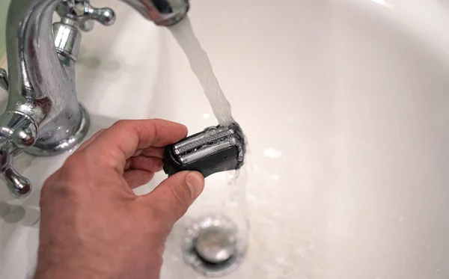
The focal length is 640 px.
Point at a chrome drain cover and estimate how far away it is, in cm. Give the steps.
Position in the image: (212, 246)
Edge pixels: (200, 218), (225, 274)
Span in the image = √((225 - 200)² + (274 - 218)²) = 61 px
True span ≈ 5.2 cm
Depth = focal length × true span / span in the image = 640 × 5.2 / 61 = 54.6 cm
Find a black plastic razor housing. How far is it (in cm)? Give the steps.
Position in the image: (207, 151)
Edge pixels: (164, 161), (244, 142)
Span in the image = √((244 - 164)² + (161 - 142)²) = 82 px
True span ≈ 5.9 cm
Depth = focal length × true span / span in the image = 640 × 5.9 / 82 = 46.0 cm
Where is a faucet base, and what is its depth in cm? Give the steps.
Position in the image: (66, 141)
Edge pixels: (36, 155), (90, 122)
Span in the image = √((90 - 36)² + (155 - 122)²) = 63 px
True span ≈ 4.9 cm
Depth = focal length × true span / span in the image = 640 × 4.9 / 63 = 49.8 cm
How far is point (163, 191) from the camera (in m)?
0.423
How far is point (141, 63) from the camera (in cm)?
55.8
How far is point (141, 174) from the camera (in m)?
0.503
